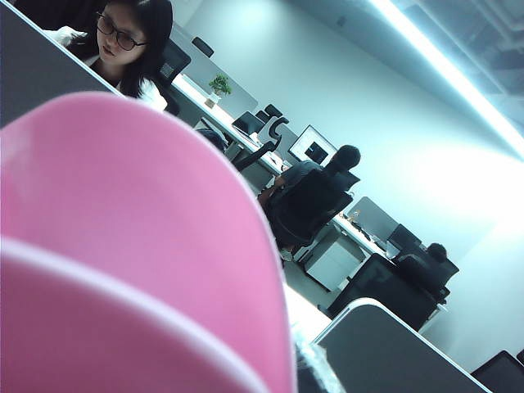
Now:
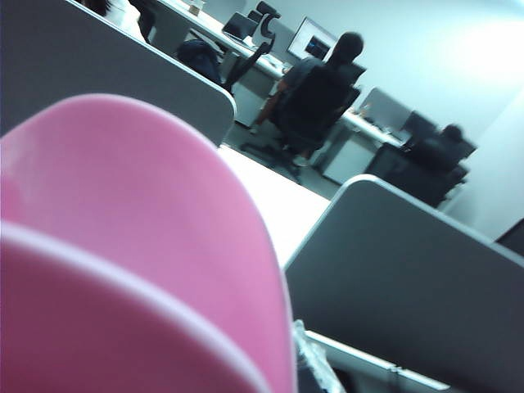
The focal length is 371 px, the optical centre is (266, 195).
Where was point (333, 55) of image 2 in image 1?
[331, 162]
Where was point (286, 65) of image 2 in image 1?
[285, 164]
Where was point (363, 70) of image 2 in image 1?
[357, 180]
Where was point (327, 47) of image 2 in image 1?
[325, 154]
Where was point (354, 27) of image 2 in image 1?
[354, 141]
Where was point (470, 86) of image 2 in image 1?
[453, 210]
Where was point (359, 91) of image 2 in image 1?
[351, 198]
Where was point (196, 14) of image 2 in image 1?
[210, 106]
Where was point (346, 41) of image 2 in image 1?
[345, 152]
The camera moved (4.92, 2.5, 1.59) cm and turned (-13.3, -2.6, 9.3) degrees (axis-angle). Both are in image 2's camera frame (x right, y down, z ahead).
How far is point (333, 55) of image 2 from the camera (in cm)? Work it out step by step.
Same point in image 1: (331, 162)
Lens distortion: small
Without the rotation = (331, 162) rotated by (13.3, 2.6, -9.3) degrees = (339, 59)
Shift in x = 339 - 333 = 6 px, too small to triangulate
Depth ≈ 287.0 cm
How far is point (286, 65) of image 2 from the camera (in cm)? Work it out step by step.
Same point in image 1: (285, 164)
Lens distortion: small
Without the rotation = (285, 164) rotated by (13.3, 2.6, -9.3) degrees = (290, 70)
Shift in y = 70 - 65 = 5 px, too small to triangulate
Depth ≈ 373.4 cm
